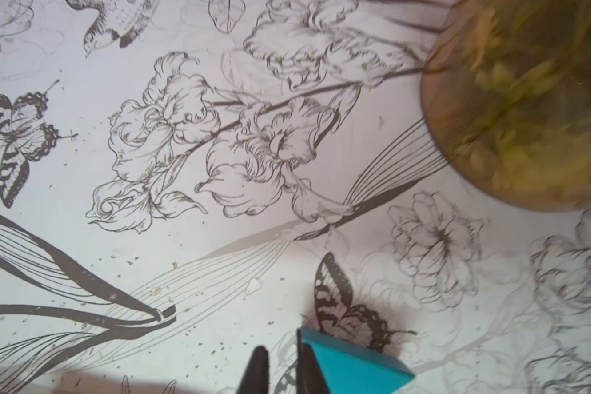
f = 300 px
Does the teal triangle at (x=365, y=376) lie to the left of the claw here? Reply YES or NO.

NO

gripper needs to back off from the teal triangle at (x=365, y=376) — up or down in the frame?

up

